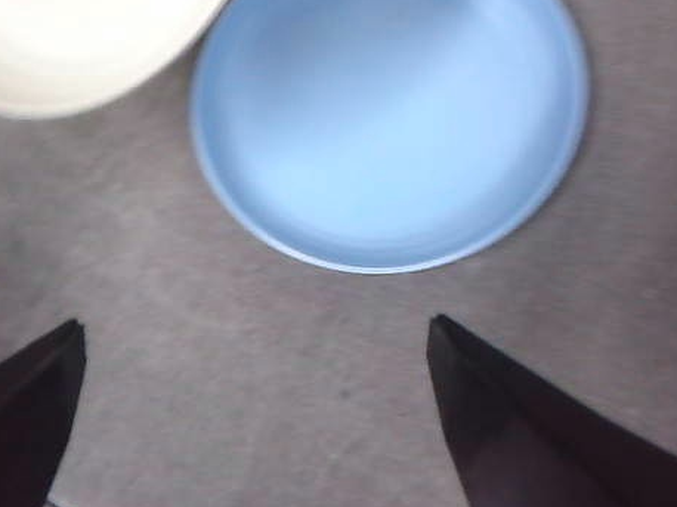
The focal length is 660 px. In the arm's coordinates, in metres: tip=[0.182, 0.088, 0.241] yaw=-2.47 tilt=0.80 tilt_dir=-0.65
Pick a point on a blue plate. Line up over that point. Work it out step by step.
Blue plate: at (389, 96)
Going straight down, the gripper lands at: (366, 417)
Error right in the picture ≈ 0.022 m
Error up in the picture ≈ 0.165 m
Picture right, in the arm's axes = (cos(yaw), sin(yaw)) = (cos(-2.47), sin(-2.47)) = (-0.783, -0.622)
Picture up, in the arm's axes = (-sin(yaw), cos(yaw)) = (0.622, -0.783)
Move = error right * picture right + error up * picture up = 0.022 * (-0.783, -0.622) + 0.165 * (0.622, -0.783) = (0.085, -0.143) m
Target = tip + move = (0.182, 0.088) + (0.085, -0.143) = (0.267, -0.055) m
Distance to move = sqrt(0.085^2 + (-0.143)^2) = 0.166 m
Lined up before moving (within 0.02 m)? 0.166 >= 0.02, so no
